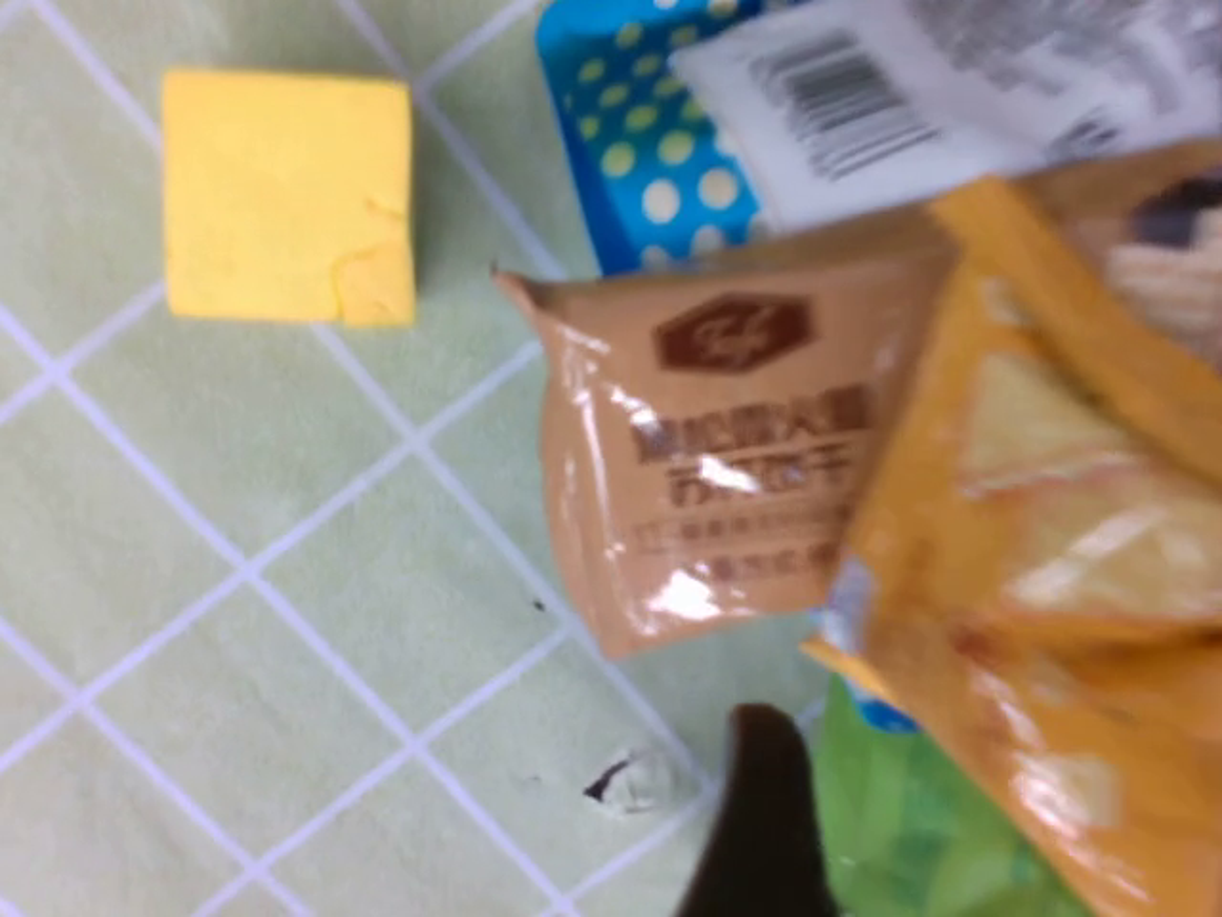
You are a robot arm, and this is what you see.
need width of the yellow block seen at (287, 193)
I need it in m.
0.035
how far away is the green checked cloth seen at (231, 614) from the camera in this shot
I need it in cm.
21.6
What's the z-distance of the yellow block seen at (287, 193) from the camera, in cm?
16.9
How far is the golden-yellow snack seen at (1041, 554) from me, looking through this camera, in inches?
4.9
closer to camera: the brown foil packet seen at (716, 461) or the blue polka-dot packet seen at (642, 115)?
brown foil packet
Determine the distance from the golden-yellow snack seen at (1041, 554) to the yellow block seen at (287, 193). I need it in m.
0.115
